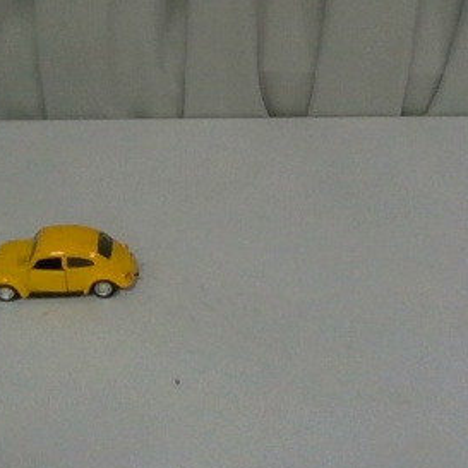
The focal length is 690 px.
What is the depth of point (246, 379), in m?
0.409
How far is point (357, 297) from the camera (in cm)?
47.1
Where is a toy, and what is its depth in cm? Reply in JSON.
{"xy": [64, 259], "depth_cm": 43.0}
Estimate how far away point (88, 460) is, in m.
0.363
